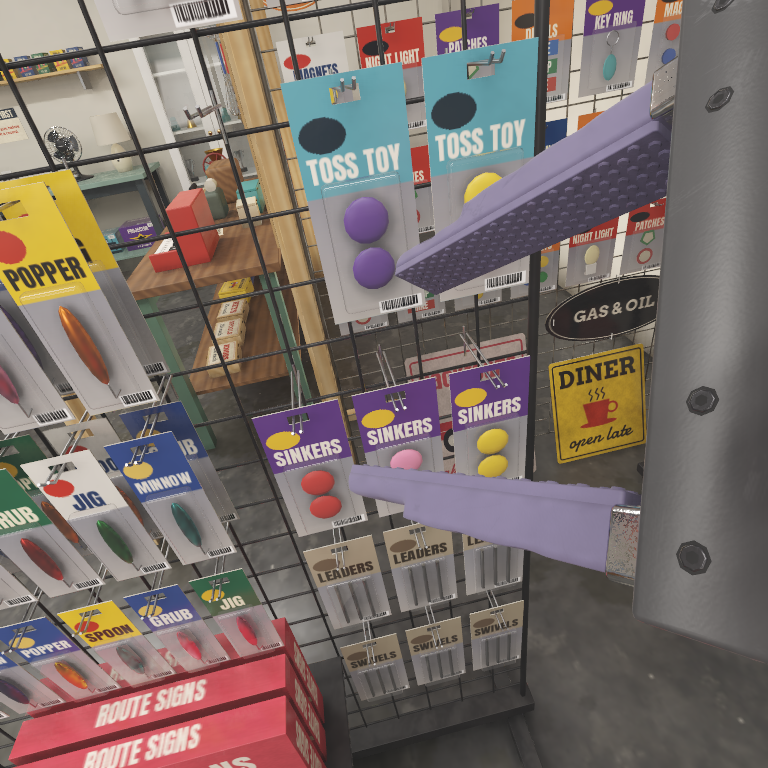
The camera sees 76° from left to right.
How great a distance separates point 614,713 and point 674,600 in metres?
1.425

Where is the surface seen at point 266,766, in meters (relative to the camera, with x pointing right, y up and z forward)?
(-0.154, -0.501, 0.636)

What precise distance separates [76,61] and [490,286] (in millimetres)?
4695

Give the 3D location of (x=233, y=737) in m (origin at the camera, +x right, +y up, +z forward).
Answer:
(-0.187, -0.439, 0.602)

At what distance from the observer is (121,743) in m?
0.615

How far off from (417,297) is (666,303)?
38.6cm

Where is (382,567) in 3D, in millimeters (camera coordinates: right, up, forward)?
(-5, -601, 1589)

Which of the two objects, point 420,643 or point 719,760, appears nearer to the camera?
point 420,643

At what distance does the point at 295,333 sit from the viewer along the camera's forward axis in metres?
2.456

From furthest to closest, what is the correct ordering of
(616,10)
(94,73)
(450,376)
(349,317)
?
(94,73)
(616,10)
(450,376)
(349,317)

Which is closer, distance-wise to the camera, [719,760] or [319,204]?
[319,204]

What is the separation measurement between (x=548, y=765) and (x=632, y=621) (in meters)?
0.441

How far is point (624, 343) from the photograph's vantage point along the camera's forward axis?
244.7 cm

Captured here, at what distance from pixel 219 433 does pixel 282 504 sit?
0.635 metres

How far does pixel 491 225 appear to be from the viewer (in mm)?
165

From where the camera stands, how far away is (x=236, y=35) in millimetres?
1047

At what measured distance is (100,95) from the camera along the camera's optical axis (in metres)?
3.968

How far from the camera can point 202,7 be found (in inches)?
12.80

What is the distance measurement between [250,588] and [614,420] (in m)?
1.610

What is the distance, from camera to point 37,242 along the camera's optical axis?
1.136ft

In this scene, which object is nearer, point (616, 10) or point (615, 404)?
point (616, 10)

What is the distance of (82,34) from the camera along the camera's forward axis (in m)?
3.747

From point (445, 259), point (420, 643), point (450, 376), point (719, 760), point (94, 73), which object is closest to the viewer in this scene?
point (445, 259)
